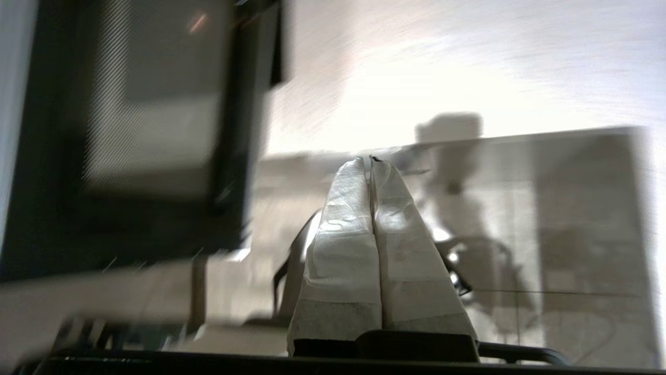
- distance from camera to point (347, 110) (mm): 429
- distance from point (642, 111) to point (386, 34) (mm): 285
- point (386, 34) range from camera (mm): 419
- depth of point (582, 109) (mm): 349
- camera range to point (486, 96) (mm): 380
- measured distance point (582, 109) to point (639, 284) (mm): 189
